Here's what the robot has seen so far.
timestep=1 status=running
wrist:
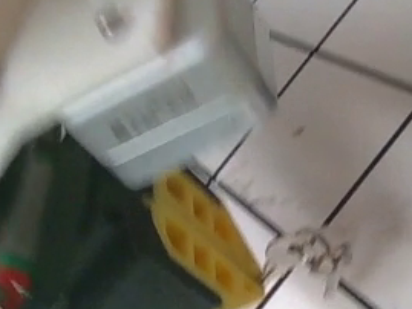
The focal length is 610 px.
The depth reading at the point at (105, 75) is 0.123 m.
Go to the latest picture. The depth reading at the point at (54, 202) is 0.154 m.
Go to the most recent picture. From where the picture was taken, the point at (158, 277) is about 0.167 m away.
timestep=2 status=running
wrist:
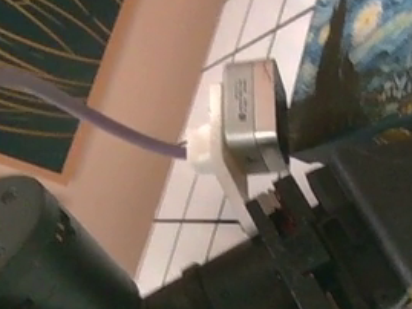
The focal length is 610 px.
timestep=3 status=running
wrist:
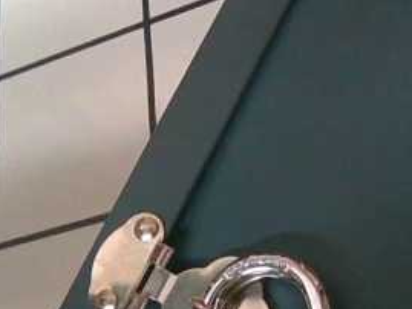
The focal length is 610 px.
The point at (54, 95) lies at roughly 0.343 m from the camera.
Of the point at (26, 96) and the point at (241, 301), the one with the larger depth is the point at (26, 96).
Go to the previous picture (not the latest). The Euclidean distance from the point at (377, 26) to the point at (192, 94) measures 0.605 m.
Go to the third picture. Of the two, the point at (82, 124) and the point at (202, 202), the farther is the point at (82, 124).
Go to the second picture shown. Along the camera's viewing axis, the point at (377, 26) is 0.271 m out.
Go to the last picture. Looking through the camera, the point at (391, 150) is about 0.109 m away.
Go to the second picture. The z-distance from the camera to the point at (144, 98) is 0.847 m.
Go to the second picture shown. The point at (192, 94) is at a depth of 0.869 m.
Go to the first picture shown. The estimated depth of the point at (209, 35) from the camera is 0.118 m.
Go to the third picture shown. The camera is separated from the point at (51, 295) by 0.297 m.
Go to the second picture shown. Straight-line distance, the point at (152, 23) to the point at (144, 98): 0.103 m.
